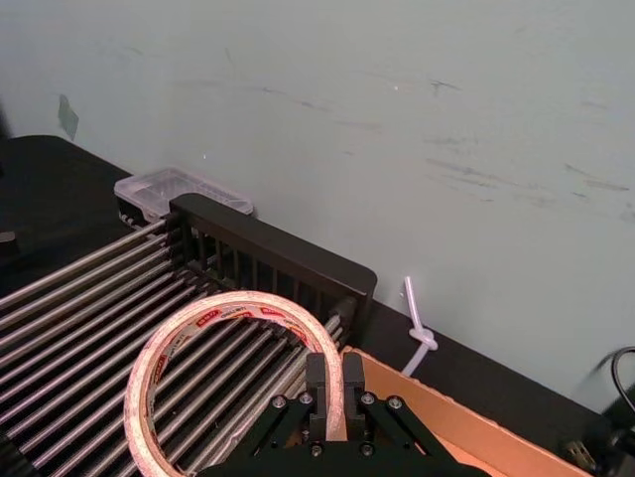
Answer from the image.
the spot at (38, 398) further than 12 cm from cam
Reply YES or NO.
YES
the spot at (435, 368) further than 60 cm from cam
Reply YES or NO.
NO
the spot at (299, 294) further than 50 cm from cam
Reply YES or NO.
NO
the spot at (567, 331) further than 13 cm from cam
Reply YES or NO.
YES
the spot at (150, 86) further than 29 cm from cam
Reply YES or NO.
YES
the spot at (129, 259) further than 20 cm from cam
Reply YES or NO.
YES
